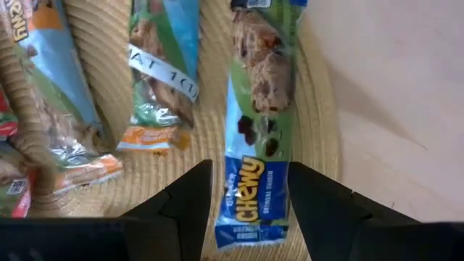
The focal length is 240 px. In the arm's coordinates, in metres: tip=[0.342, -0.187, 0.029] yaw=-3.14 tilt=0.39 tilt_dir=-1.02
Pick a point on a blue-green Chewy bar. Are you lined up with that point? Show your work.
Blue-green Chewy bar: pixel (258, 145)
Going straight down, the gripper lands at: (257, 169)
Error right in the picture ~ 0.001 m
Error up in the picture ~ 0.012 m
Picture right, in the arm's axes = (cos(yaw), sin(yaw)) = (cos(-3.14), sin(-3.14)) = (-1.000, -0.002)
Picture up, in the arm's axes = (-sin(yaw), cos(yaw)) = (0.002, -1.000)
Move = error right * picture right + error up * picture up = 0.001 * (-1.000, -0.002) + 0.012 * (0.002, -1.000) = (-0.001, -0.012) m
Goal = tip + move = (0.342, -0.187) + (-0.001, -0.012) = (0.341, -0.199) m
Distance to move = sqrt((-0.001)**2 + (-0.012)**2) = 0.012 m
Lined up (within 0.02 m)? 0.012 < 0.02, so yes
